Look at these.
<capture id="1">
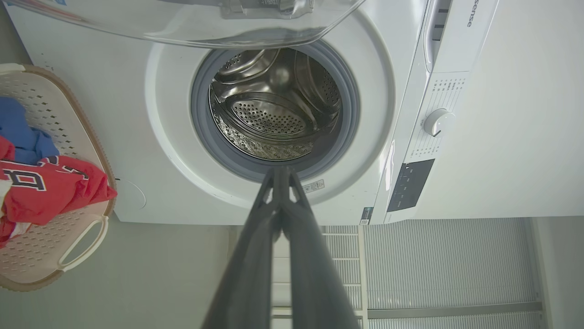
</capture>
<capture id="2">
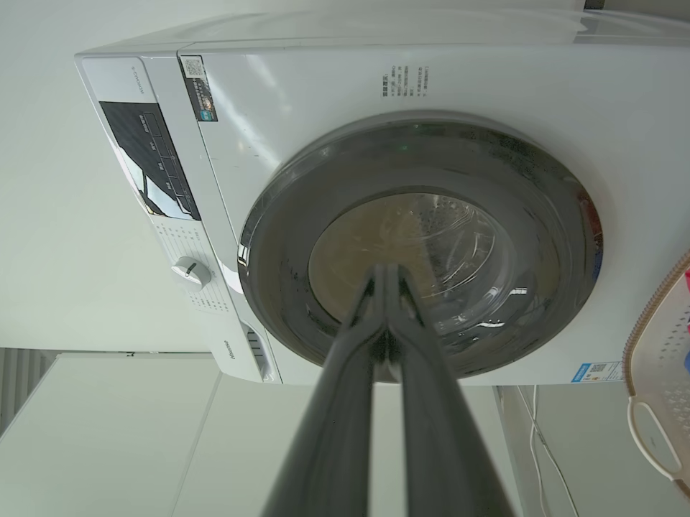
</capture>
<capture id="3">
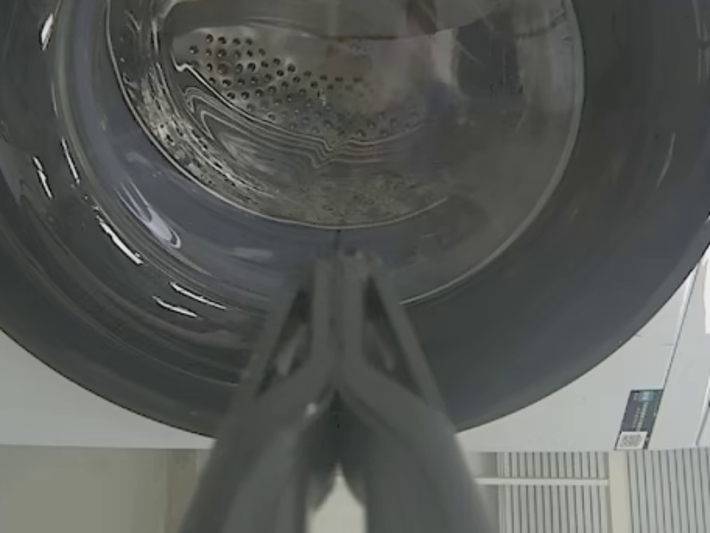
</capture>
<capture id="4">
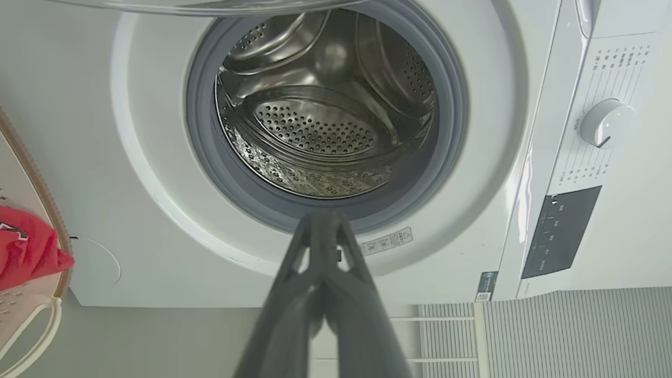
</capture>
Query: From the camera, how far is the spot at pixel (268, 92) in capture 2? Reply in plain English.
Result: The camera's distance to the spot at pixel (268, 92) in capture 2 comes out to 38.0 cm.
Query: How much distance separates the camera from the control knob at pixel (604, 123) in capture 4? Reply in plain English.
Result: The control knob at pixel (604, 123) in capture 4 lies at roughly 43.3 cm from the camera.
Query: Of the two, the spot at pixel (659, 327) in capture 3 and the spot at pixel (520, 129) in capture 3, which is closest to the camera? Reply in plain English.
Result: Of the spot at pixel (659, 327) in capture 3 and the spot at pixel (520, 129) in capture 3, the lower depth value goes to the spot at pixel (520, 129) in capture 3.
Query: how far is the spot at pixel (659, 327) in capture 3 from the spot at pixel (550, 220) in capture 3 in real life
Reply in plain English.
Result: The 3D distance between the spot at pixel (550, 220) in capture 3 and the spot at pixel (659, 327) in capture 3 comes to 13.4 cm.
